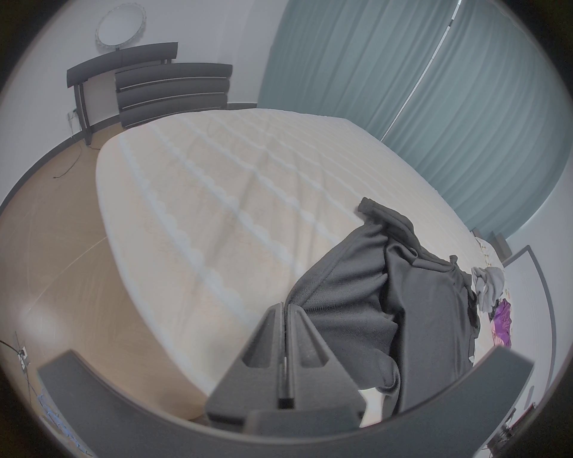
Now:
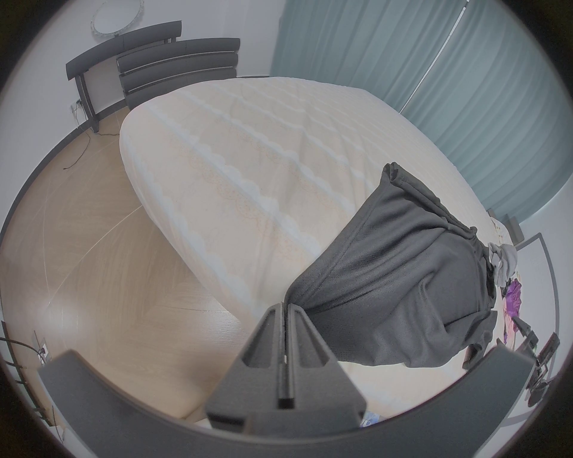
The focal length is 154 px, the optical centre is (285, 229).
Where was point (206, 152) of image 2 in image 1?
[153, 198]
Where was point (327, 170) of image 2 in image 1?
[269, 216]
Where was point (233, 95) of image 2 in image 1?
[198, 131]
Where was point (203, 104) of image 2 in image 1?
[166, 142]
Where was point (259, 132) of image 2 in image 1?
[208, 175]
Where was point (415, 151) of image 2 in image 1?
[389, 180]
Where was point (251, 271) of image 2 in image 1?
[172, 322]
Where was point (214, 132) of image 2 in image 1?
[165, 176]
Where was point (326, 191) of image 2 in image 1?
[262, 241]
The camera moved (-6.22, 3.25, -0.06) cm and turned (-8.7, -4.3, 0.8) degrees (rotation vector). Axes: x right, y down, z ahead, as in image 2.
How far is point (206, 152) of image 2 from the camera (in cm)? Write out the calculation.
In image 1: (153, 198)
Lens distortion: too large to triangulate
Depth by eye ≈ 16.4 cm
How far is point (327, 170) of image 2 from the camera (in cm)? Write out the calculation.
In image 1: (269, 216)
Lens distortion: small
Without the rotation = (269, 216) rotated by (8.7, 4.3, -0.8) degrees = (280, 192)
Parallax in x = 280 − 327 = -47 px
Pixels from centre = 280 − 285 = -5 px
Depth = (focal length × move right − pixels from centre × move ahead) / parallax = (154 × (-6.22) − (-5) × (-0.06)) / (-47) = (-957.88 − 0.3) / (-47) = -958.18 / (-47) = 20.4 cm
